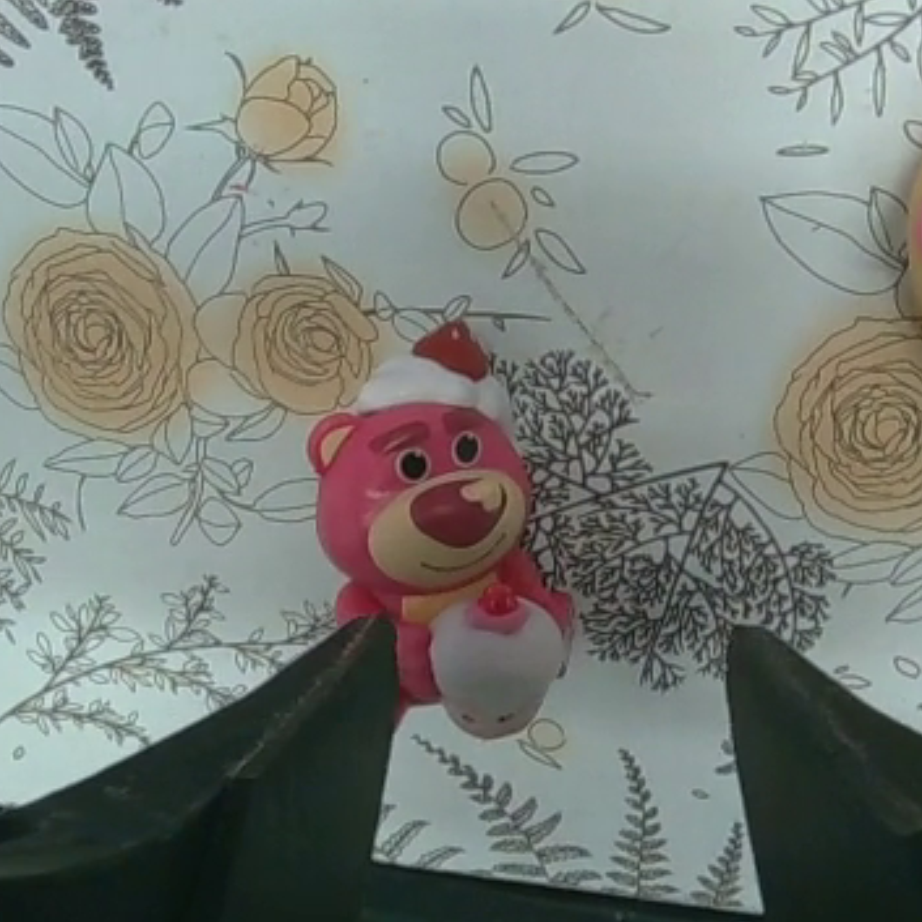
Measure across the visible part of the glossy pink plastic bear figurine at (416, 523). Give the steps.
True size ≈ 3.4 cm
Edges: (327, 551), (529, 488)
Size in pixels = √((529 − 327)² + (551 − 488)²) = 212 px
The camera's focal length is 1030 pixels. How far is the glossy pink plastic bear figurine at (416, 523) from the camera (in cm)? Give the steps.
Distance = focal length × true size ÷ size in pixels = 1030 × 3.4 ÷ 212 = 16.5 cm
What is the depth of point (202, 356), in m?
0.192
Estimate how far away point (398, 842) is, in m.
0.225
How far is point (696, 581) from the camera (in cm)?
19.2
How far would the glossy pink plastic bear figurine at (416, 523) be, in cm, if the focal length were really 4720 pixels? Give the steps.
Distance = focal length × true size ÷ size in pixels = 4720 × 3.4 ÷ 212 = 75.7 cm
